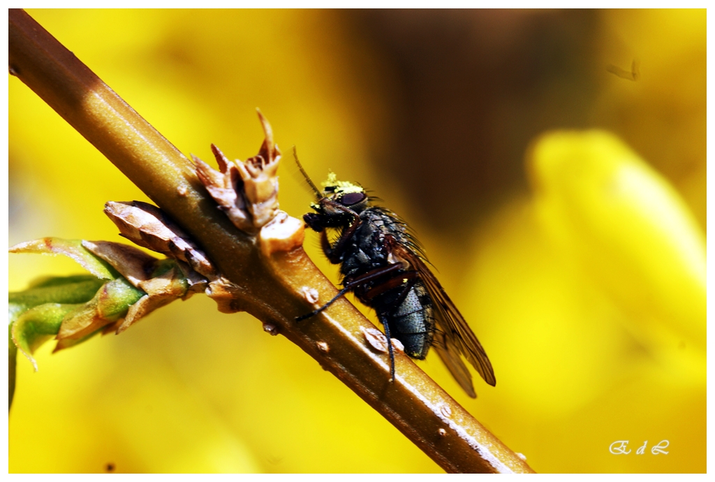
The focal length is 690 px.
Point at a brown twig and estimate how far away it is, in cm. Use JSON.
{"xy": [256, 267], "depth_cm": 1.9}
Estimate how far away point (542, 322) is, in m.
0.04
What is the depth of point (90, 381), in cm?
3.2
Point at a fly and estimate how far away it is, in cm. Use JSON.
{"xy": [392, 278], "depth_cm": 2.5}
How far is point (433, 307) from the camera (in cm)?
2.7
